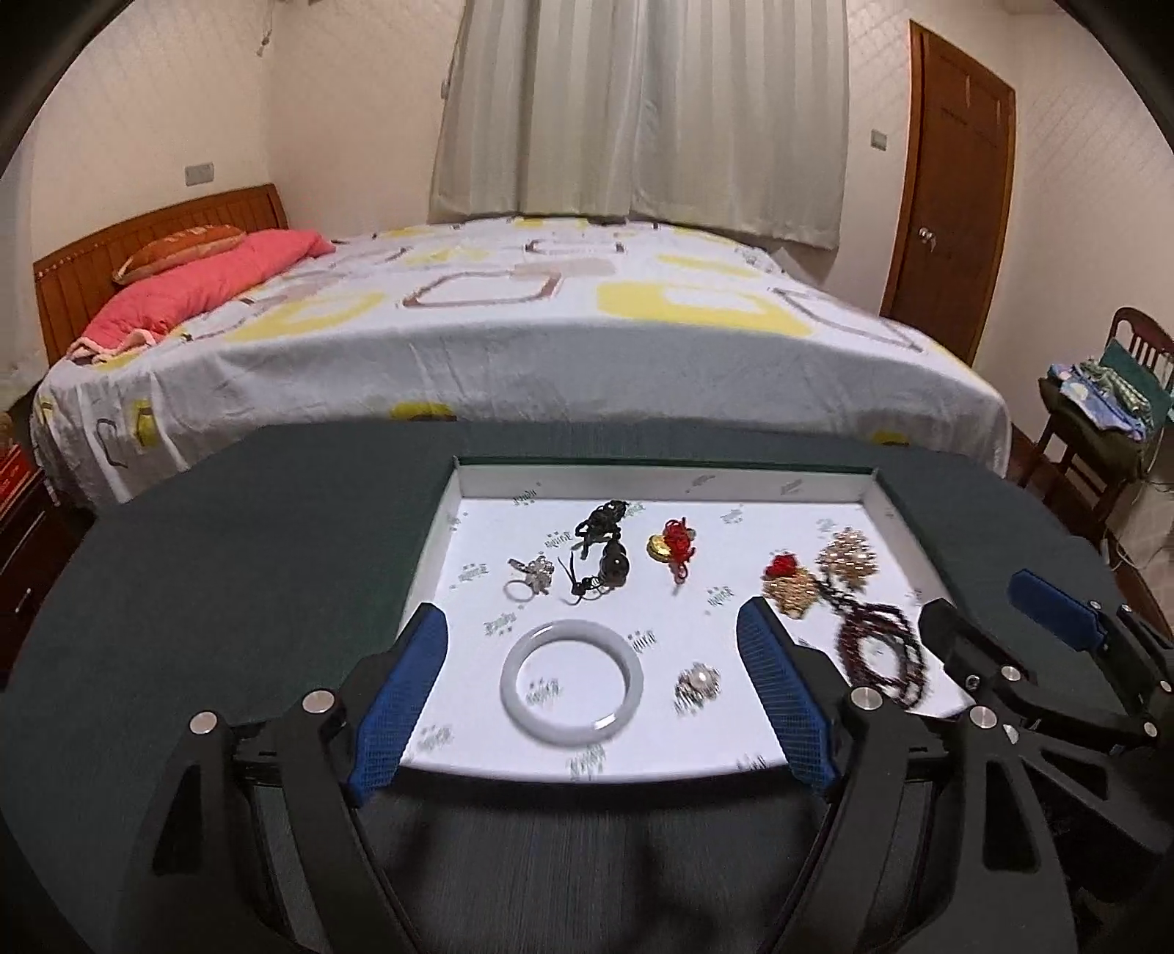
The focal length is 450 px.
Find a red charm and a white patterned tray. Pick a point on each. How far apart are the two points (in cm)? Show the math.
Red charm: at (679, 538), depth ≈ 27.9 cm
White patterned tray: at (495, 514), depth ≈ 30.7 cm
Offset across the image ≈ 12.2 cm
Depth offset = 30.7 - 27.9 = 2.8 cm
Straight-line distance = √(offset across the image² + depth offset²) = √(12.2² + 2.8²) = 12.5 cm
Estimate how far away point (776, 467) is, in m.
0.31
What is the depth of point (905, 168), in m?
1.27
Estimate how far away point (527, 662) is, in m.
0.22
